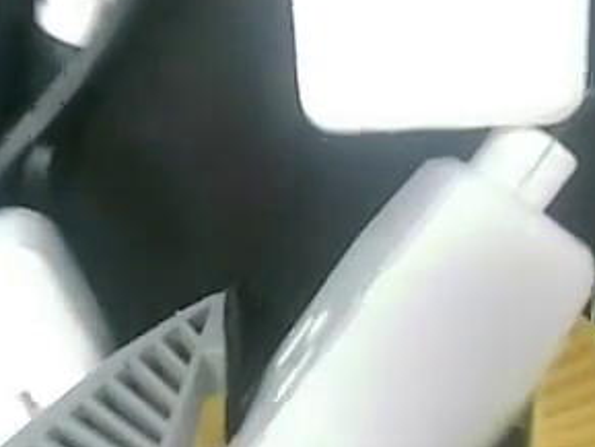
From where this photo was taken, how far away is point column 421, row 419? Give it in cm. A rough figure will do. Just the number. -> 10
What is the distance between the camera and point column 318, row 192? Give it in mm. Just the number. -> 124
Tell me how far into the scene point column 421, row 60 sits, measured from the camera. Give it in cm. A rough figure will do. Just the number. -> 10
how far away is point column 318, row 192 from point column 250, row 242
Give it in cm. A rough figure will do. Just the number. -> 1
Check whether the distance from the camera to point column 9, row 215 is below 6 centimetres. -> No
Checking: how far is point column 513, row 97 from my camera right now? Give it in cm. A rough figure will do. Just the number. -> 10
